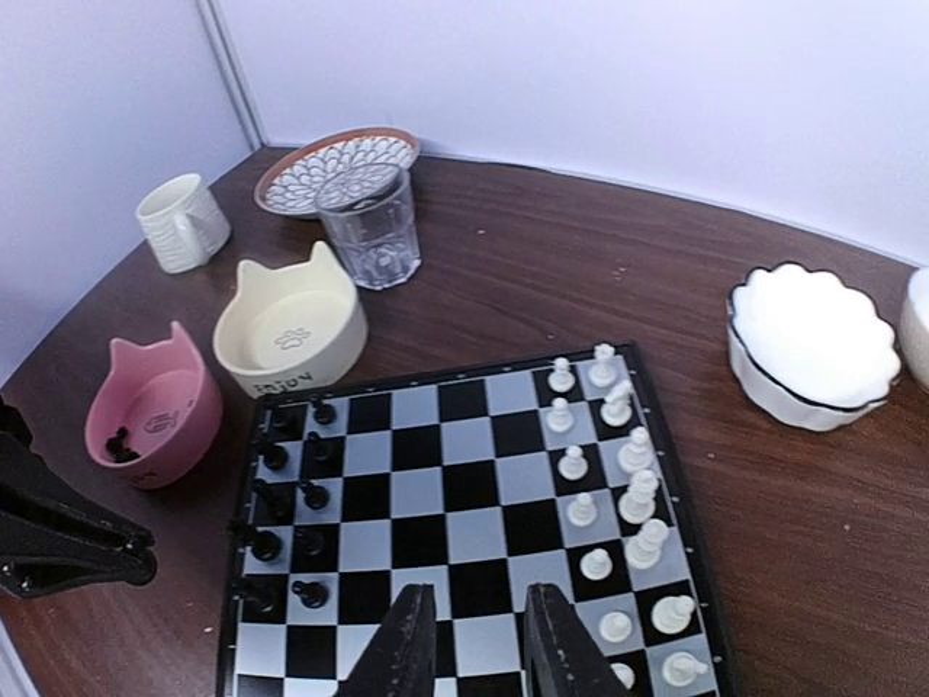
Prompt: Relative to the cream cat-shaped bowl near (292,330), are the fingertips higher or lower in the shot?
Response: lower

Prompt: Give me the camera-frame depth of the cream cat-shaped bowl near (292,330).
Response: around 41 centimetres

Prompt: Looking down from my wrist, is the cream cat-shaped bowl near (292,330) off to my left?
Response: yes

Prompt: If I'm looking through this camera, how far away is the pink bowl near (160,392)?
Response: around 38 centimetres

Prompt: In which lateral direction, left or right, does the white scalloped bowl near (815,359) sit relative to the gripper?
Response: right

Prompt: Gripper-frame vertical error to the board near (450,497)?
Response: down 11 centimetres

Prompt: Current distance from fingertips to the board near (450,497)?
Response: around 19 centimetres

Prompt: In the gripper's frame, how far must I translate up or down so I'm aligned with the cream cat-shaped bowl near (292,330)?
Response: down 6 centimetres

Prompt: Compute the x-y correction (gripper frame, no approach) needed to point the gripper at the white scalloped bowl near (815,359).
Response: right 26 centimetres and down 5 centimetres

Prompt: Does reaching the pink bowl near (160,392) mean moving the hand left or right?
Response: left

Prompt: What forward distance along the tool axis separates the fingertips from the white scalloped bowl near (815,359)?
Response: around 22 centimetres

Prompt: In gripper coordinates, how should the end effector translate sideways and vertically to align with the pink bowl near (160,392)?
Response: left 28 centimetres and down 10 centimetres

